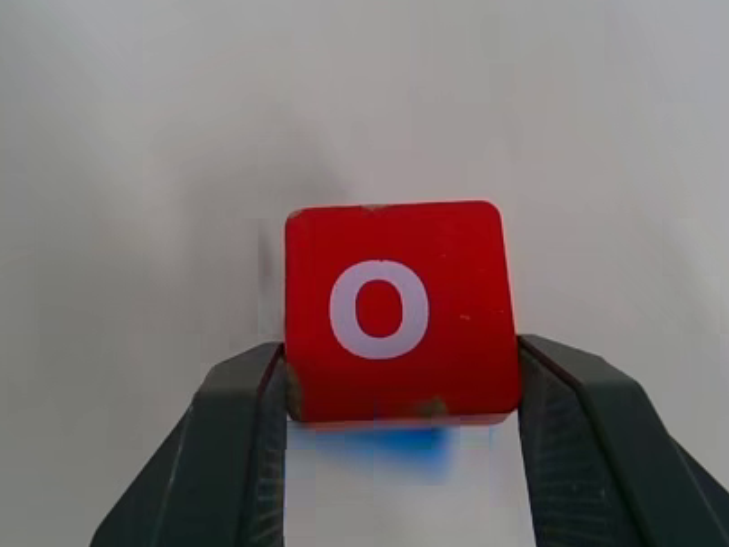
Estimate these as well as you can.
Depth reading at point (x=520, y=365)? Approximately 94 mm.
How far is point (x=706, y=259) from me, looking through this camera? Approximately 146 mm.
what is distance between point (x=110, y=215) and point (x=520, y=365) Approximately 92 mm.
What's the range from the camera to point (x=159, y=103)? Approximately 153 mm.
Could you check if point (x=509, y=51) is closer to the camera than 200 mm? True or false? True.
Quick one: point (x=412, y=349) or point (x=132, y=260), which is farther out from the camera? Point (x=132, y=260).
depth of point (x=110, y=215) Approximately 145 mm.
